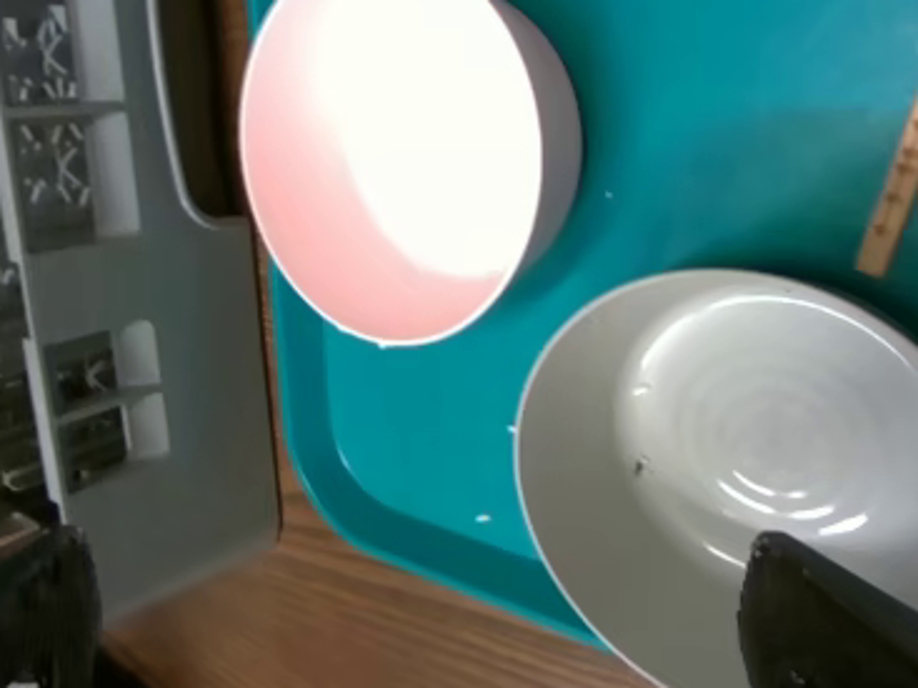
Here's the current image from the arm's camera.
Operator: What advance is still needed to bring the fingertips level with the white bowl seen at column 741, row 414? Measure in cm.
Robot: 12.8
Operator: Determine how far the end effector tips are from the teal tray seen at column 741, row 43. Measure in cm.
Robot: 18.0
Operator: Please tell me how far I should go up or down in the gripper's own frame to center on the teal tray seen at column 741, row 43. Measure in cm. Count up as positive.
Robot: 3.8
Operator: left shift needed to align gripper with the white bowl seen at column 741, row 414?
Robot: no
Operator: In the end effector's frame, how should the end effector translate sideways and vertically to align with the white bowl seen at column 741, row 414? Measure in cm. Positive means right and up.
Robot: (9.5, -6.4)
